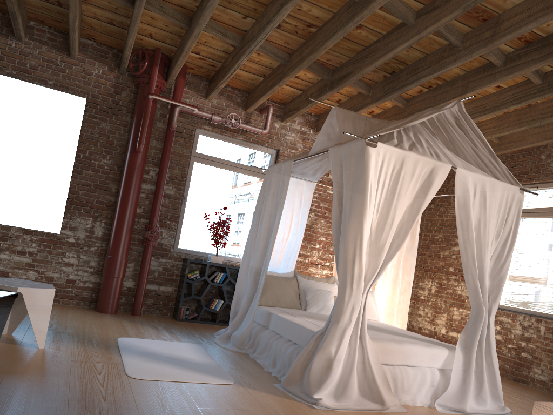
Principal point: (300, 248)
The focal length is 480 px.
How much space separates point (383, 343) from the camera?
13.5ft

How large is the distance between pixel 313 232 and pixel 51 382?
4918 millimetres

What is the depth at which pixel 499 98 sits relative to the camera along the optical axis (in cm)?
570

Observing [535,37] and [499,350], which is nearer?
[535,37]

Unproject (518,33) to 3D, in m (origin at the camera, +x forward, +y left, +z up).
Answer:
(4.10, -1.87, 1.85)

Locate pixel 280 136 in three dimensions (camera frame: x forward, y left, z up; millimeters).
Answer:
(7212, 305, 1691)

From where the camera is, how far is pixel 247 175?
712 cm

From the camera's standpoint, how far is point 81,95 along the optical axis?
619 centimetres

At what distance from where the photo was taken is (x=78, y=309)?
5958 mm

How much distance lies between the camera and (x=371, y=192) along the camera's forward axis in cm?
377

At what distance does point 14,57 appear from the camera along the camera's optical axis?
18.8 ft

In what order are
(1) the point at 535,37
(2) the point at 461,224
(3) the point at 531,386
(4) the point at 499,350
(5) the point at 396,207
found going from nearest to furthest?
(5) the point at 396,207 < (2) the point at 461,224 < (1) the point at 535,37 < (3) the point at 531,386 < (4) the point at 499,350

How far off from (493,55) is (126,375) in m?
4.49

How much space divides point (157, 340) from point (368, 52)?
149 inches

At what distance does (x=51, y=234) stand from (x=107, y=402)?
3815 millimetres

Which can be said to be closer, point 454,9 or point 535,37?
point 454,9

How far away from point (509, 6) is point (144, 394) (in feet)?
14.2

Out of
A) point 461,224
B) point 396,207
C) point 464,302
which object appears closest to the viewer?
point 396,207

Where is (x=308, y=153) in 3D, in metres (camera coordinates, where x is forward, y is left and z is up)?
(5.17, -0.08, 1.03)

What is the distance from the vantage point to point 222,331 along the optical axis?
5655 millimetres

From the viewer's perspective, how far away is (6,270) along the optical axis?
5.79 metres

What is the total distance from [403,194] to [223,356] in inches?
92.1

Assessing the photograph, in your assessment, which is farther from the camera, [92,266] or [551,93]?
[92,266]
